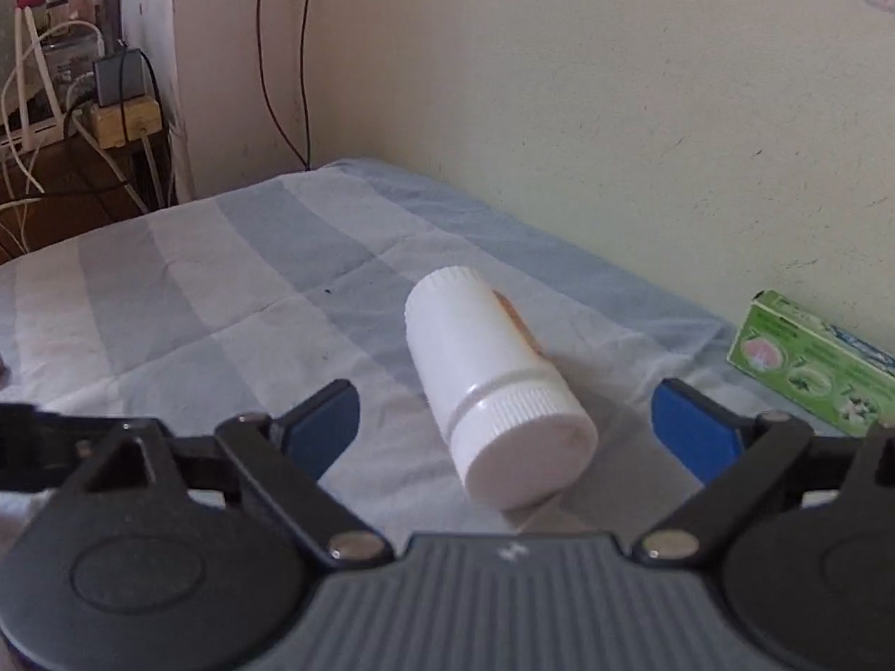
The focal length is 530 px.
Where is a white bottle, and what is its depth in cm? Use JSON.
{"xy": [513, 425], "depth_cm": 15.1}
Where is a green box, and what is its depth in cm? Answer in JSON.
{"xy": [838, 376], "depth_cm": 21.8}
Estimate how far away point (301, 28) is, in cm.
52.9
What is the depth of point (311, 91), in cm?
55.7
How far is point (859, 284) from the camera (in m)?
0.250
